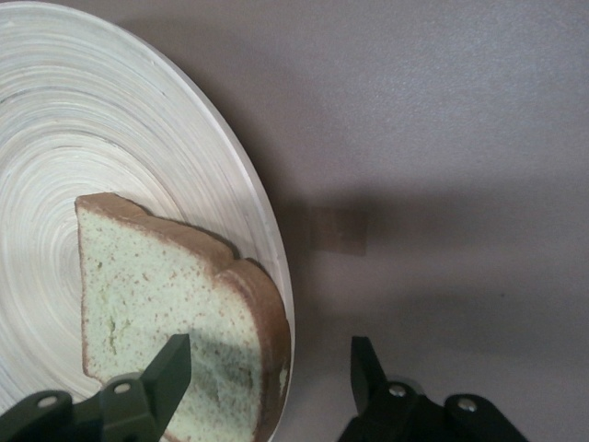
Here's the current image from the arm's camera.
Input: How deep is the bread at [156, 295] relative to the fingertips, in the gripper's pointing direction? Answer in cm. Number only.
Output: 1.1
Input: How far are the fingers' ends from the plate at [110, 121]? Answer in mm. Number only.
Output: 147
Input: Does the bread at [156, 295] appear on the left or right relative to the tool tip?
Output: left
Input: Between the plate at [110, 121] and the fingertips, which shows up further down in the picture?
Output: the fingertips
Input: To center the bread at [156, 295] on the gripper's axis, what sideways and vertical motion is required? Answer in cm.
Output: left: 5.7, then up: 2.4
